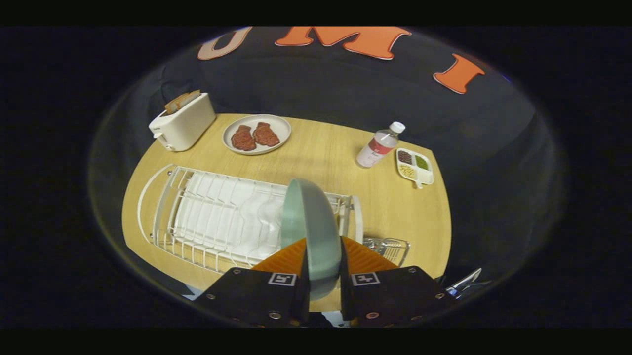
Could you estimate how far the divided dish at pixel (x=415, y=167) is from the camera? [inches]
17.2
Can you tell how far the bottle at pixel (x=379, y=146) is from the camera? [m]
0.320
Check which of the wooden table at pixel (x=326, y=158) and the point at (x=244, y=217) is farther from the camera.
wooden table at pixel (x=326, y=158)
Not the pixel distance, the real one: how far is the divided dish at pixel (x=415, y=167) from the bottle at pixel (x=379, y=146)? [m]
0.258
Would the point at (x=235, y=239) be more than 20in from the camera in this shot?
Nope
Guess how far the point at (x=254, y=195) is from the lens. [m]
0.300
